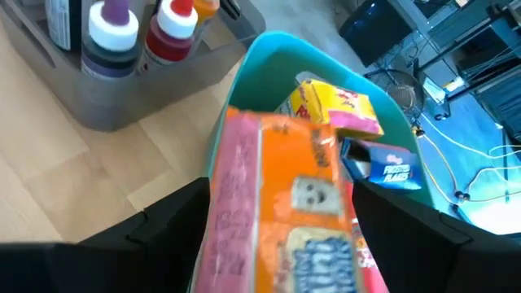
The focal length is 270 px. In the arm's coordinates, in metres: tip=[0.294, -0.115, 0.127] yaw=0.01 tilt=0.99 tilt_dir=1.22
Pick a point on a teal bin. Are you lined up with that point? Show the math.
Teal bin: at (269, 41)
Spot straight below the gripper: (185, 247)
Offset right in the picture ≈ 0.013 m
Offset up in the picture ≈ 0.138 m
Picture right, in the arm's axes = (cos(yaw), sin(yaw)) = (cos(0.01), sin(0.01)) = (1.000, 0.010)
Picture up, in the arm's axes = (-sin(yaw), cos(yaw)) = (-0.010, 1.000)
Move = offset right × picture right + offset up × picture up = 0.013 × (1.000, 0.010) + 0.138 × (-0.010, 1.000) = (0.012, 0.138) m
New position = tip + move = (0.294, -0.115) + (0.012, 0.138) = (0.306, 0.023) m
Distance to move = √(0.012² + 0.138²) = 0.139 m
Lined up (within 0.02 m)? 0.139 ≥ 0.02, so no
